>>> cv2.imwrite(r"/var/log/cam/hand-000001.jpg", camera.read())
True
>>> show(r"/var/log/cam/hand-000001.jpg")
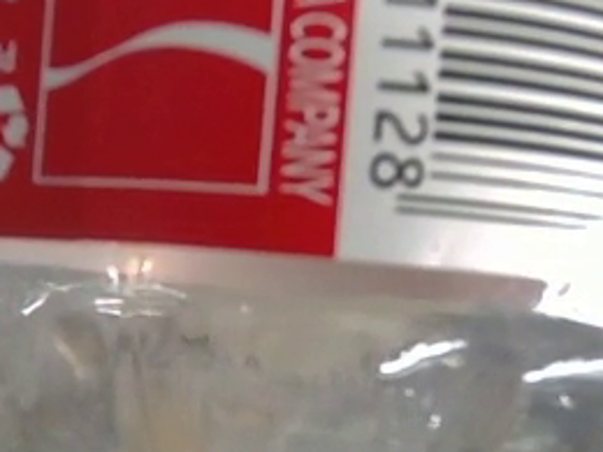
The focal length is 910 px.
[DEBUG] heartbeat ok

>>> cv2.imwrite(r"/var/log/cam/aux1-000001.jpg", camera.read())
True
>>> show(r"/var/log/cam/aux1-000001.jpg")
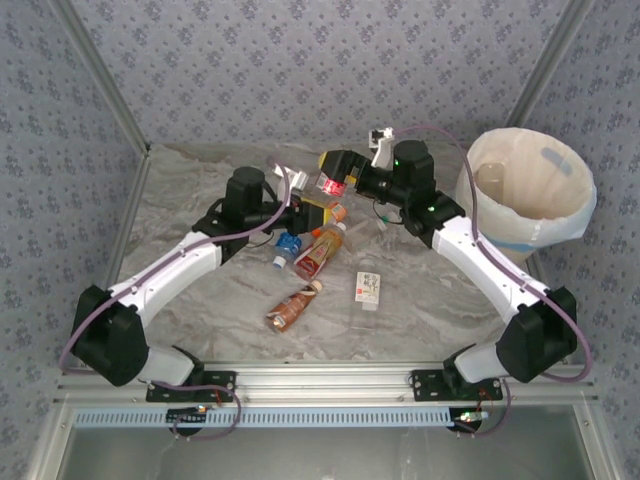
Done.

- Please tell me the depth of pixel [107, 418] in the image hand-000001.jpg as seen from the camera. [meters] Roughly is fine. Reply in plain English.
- Looking through the camera, pixel [107, 418] in the image hand-000001.jpg is about 0.06 m away.
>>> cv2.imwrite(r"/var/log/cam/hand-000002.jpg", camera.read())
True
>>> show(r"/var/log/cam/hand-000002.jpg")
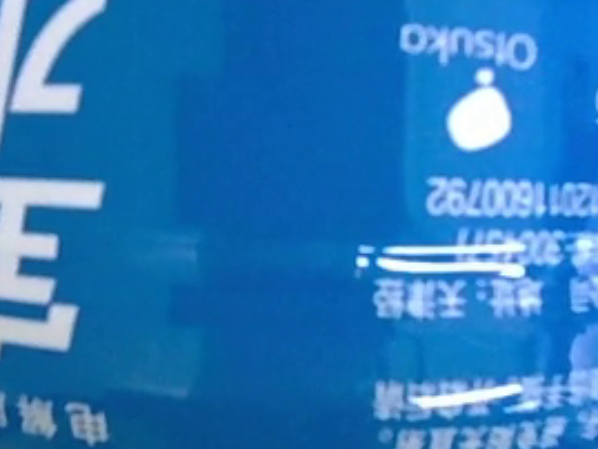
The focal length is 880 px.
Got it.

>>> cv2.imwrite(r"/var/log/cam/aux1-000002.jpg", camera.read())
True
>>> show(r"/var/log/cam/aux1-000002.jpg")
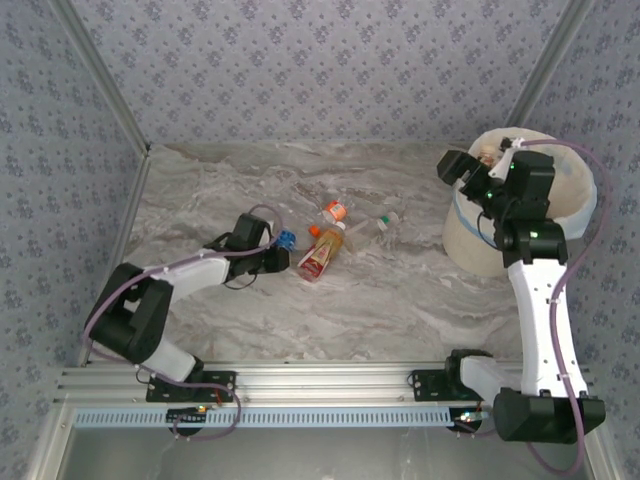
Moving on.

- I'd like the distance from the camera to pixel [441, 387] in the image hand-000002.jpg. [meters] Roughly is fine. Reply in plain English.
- The estimated depth of pixel [441, 387] in the image hand-000002.jpg from the camera is 0.06 m.
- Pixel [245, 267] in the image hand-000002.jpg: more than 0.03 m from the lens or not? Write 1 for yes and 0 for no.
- 1
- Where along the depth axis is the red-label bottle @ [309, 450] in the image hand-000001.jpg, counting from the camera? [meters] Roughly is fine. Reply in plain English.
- By my estimate, the red-label bottle @ [309, 450] in the image hand-000001.jpg is 0.06 m from the camera.
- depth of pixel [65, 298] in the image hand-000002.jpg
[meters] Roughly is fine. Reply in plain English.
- The distance between the lens and pixel [65, 298] in the image hand-000002.jpg is 0.05 m.
